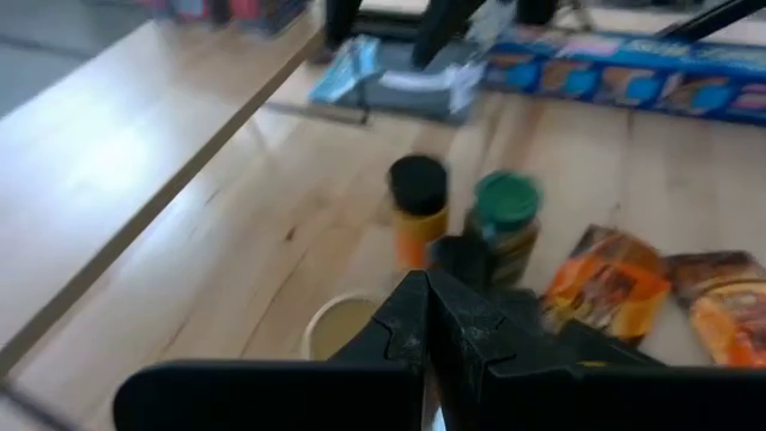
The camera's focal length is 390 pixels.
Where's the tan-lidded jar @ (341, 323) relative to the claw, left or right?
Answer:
left
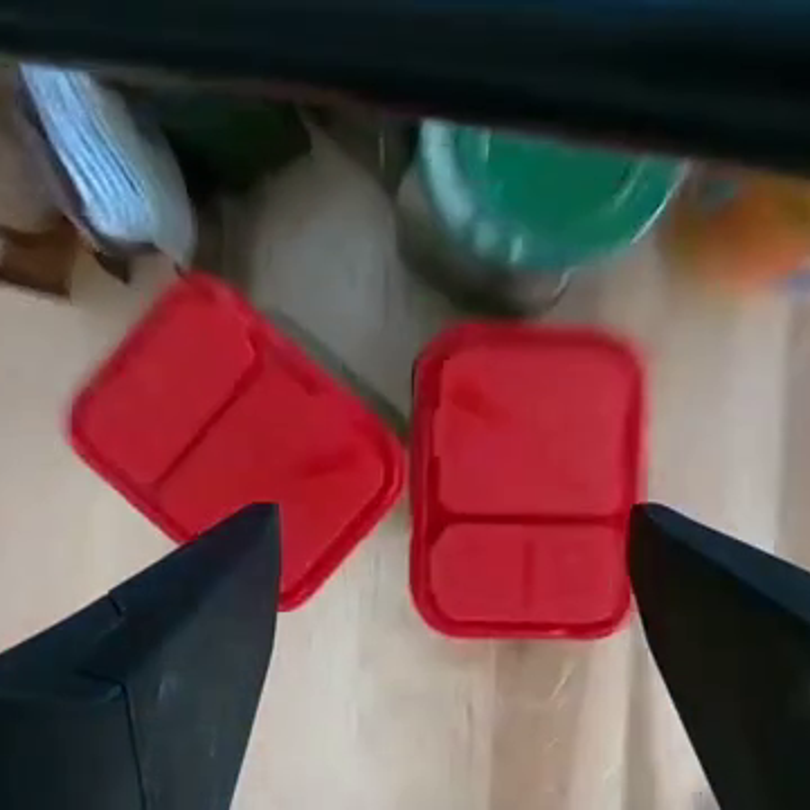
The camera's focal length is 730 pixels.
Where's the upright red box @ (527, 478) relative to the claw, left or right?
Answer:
right
